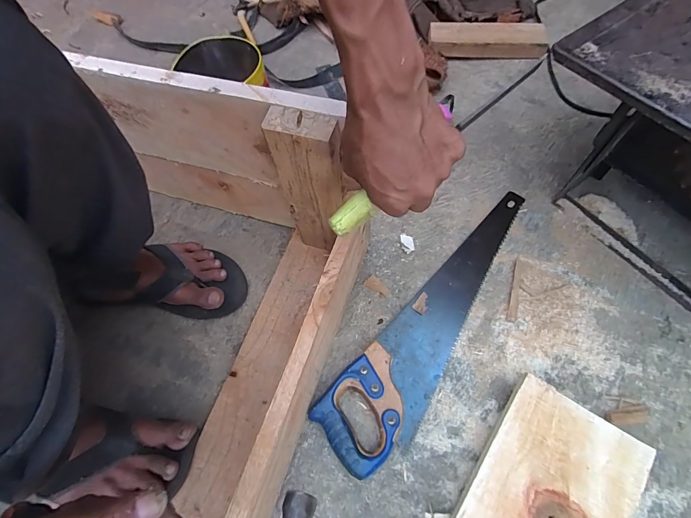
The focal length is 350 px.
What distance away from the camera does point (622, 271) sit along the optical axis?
0.54m

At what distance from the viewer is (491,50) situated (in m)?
0.76

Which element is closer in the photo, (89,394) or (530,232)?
(89,394)

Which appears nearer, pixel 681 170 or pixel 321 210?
pixel 321 210

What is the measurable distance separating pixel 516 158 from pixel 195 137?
541mm

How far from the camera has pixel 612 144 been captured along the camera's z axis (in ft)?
1.61

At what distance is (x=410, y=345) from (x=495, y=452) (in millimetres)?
158

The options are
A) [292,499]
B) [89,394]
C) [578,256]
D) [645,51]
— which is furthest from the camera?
[578,256]

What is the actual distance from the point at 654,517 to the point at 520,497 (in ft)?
0.52

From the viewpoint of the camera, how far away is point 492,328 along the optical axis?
1.664 ft

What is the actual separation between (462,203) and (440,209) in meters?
0.04

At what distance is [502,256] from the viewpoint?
55.9 cm

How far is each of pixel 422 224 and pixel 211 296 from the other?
35.4 centimetres

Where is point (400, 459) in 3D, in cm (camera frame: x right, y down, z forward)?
(6.8, 25.1, 44.2)

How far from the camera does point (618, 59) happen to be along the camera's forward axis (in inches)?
15.41

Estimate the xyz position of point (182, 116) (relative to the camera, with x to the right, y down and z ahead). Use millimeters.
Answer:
(-193, -169, 420)

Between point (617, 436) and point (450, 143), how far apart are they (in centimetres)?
39.1

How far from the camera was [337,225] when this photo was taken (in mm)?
320

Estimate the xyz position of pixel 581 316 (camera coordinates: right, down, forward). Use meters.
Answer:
(0.335, 0.082, 0.503)

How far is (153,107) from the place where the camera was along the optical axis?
1.385 feet

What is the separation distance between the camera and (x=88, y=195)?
30.2 cm

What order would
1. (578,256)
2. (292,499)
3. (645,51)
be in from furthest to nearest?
(578,256), (645,51), (292,499)
